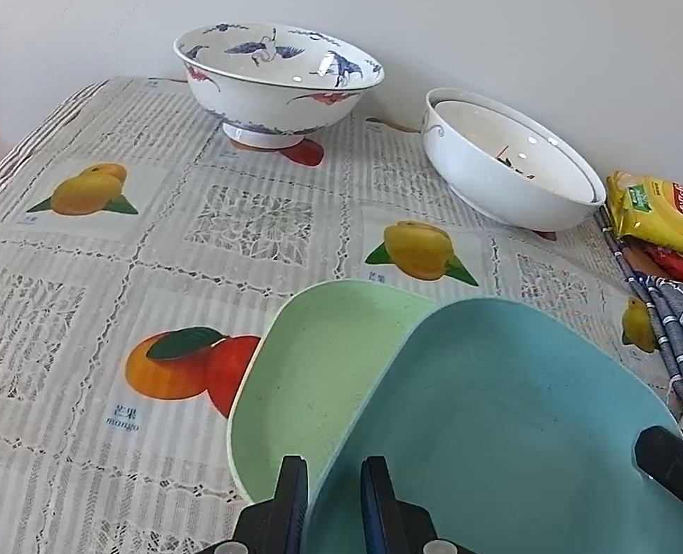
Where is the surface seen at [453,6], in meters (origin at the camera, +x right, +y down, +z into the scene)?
(0.119, -0.302, 0.394)

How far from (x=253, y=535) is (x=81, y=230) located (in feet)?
0.810

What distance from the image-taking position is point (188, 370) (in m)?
0.204

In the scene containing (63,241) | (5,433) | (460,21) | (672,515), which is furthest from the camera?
(460,21)

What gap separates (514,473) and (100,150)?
0.366 m

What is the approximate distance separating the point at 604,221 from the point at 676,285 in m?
0.141

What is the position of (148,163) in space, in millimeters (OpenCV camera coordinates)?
(-149, -95, 311)

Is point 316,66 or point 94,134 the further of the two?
point 316,66

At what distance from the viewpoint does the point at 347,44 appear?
39.1cm

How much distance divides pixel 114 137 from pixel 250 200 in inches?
6.03

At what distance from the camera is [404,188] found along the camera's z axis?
1.230 ft

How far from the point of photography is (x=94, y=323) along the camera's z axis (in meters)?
0.206

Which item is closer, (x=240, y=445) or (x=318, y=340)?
(x=240, y=445)

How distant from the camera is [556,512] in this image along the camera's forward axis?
0.126 meters

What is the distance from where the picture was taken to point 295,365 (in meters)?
0.207

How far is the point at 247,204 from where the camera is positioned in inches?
11.90

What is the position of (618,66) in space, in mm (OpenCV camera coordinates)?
(338, -284, 413)

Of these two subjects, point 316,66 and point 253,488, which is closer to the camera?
point 253,488

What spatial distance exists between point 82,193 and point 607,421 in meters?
0.344

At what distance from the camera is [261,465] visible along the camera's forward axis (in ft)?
0.542

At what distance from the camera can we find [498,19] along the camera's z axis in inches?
15.70

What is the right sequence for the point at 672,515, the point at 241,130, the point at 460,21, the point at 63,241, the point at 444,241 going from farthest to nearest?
the point at 460,21
the point at 241,130
the point at 444,241
the point at 63,241
the point at 672,515

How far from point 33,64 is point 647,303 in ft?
2.461
